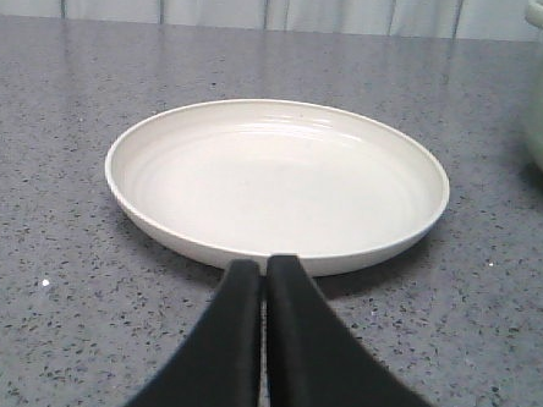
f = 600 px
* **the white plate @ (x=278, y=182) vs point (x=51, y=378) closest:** Point (x=51, y=378)
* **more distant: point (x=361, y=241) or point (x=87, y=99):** Point (x=87, y=99)
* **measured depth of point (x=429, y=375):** 25.7 cm
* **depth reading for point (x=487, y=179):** 41.4 cm
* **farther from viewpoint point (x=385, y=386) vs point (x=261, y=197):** Point (x=261, y=197)
